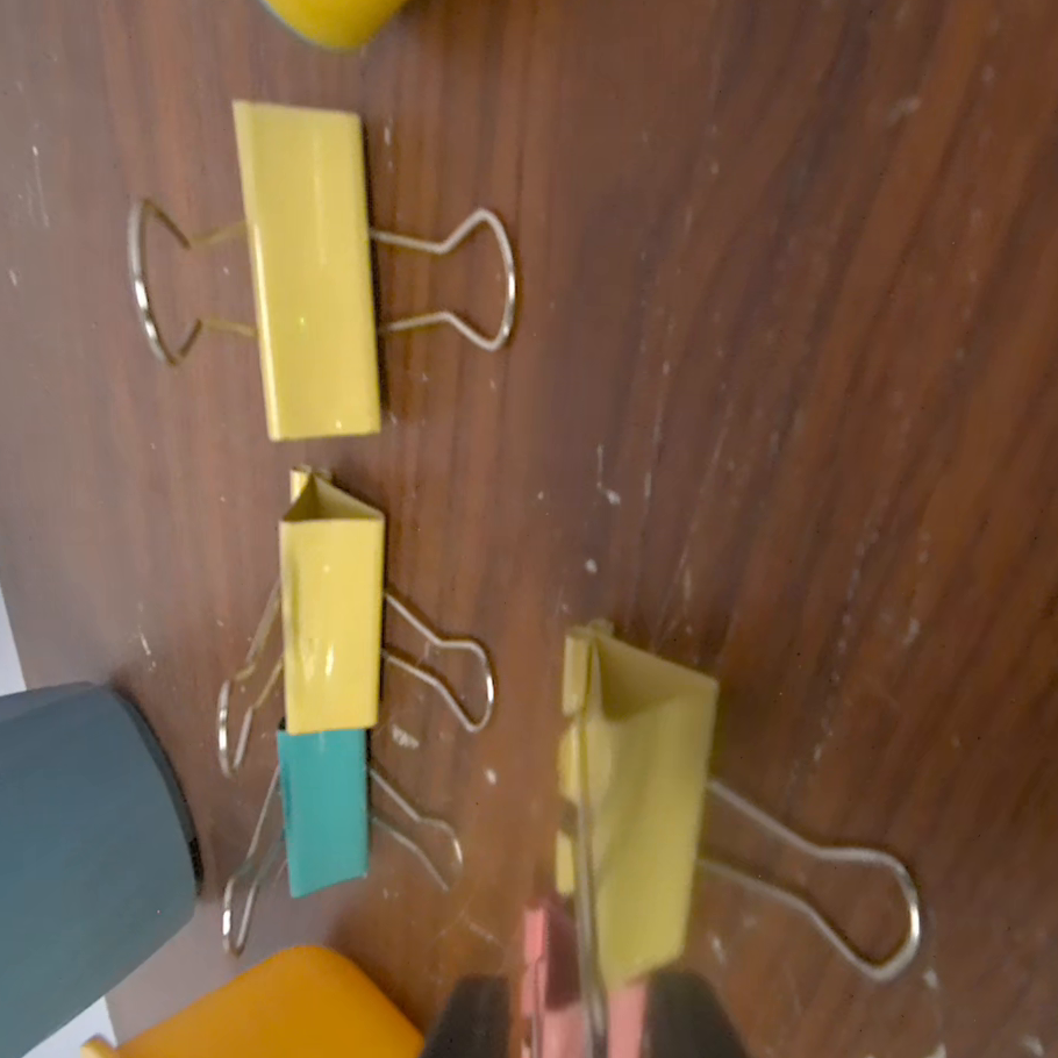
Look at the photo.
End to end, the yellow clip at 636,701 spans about 0.055 meters.
